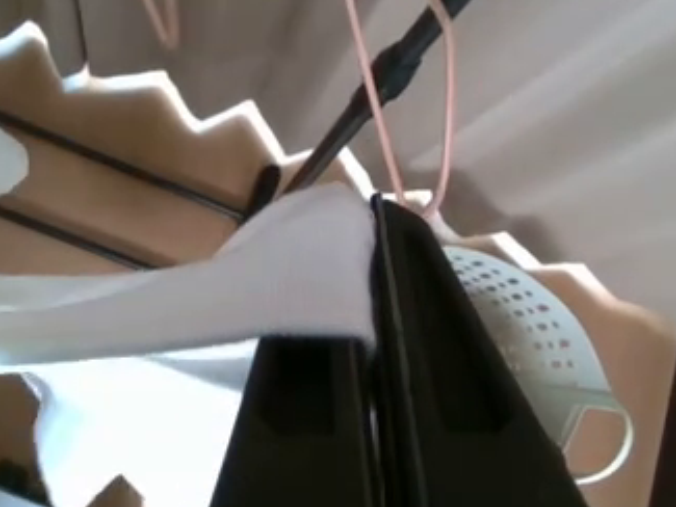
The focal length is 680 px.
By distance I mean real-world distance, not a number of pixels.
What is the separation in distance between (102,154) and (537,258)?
903mm

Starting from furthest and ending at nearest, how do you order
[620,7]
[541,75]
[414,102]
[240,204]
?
1. [240,204]
2. [414,102]
3. [541,75]
4. [620,7]

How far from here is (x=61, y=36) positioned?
111.4 cm

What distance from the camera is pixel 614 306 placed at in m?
1.541

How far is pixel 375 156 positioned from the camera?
50.73 inches

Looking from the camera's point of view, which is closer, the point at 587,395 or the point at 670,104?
the point at 670,104

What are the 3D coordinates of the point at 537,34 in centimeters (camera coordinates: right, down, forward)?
(23.5, -25.9, 80.2)

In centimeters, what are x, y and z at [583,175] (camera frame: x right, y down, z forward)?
(38.1, -12.2, 106.3)

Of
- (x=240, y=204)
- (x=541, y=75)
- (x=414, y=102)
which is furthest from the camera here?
(x=240, y=204)

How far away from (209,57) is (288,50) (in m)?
0.130

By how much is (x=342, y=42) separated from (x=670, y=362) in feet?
3.689

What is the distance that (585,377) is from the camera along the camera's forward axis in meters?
1.113

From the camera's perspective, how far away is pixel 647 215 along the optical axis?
3.642 ft

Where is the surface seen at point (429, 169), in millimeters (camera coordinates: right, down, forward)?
(164, -153, 1225)

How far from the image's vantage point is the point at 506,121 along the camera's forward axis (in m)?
0.993

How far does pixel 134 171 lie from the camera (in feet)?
4.164

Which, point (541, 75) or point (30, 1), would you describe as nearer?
point (541, 75)

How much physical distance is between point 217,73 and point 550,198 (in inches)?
23.89

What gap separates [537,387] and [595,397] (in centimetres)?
14.4

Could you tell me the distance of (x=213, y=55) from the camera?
3.493ft

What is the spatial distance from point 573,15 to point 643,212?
467mm

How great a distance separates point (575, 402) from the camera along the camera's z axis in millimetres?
1107

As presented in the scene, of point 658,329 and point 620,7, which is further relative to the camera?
point 658,329
